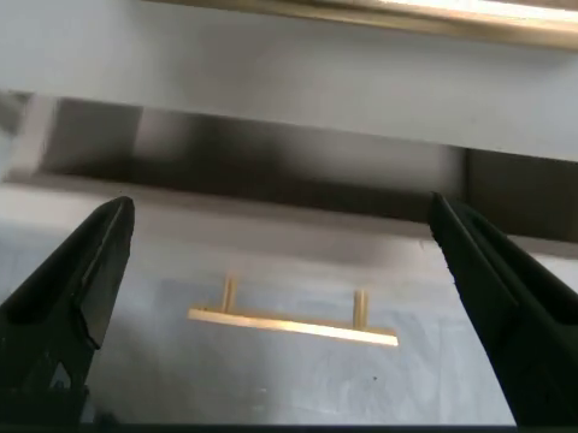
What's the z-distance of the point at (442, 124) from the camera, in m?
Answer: The camera is 0.15 m from the point at (442, 124).
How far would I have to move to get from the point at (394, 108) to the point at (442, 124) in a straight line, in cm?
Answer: Approximately 2 cm.
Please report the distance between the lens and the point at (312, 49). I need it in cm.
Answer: About 11 cm.
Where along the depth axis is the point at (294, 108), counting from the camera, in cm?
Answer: I'd estimate 15 cm.
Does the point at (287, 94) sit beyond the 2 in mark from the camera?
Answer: Yes.
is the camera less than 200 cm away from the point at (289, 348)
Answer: Yes.
